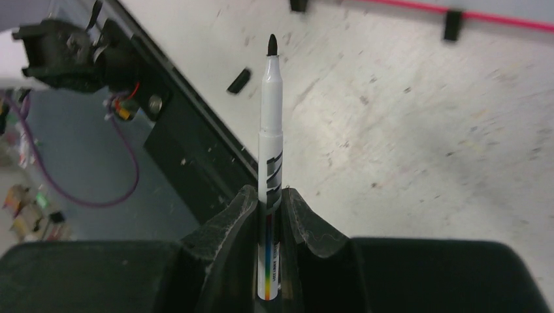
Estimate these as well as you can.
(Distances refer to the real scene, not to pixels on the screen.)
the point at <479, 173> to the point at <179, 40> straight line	427 millimeters
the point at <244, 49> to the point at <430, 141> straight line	255 millimeters
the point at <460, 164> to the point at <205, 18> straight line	372 millimeters
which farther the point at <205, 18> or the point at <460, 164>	the point at <205, 18>
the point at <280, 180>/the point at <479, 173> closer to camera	the point at <280, 180>
